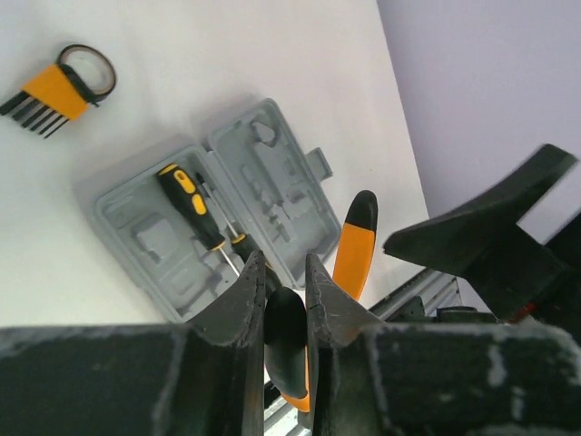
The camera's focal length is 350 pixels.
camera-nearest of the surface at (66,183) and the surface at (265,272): The surface at (265,272).
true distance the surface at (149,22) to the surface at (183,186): 7 in.
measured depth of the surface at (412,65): 30 in.
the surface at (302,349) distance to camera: 5 in.
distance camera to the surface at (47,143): 10 in.
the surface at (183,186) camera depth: 12 in.
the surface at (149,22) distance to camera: 13 in.
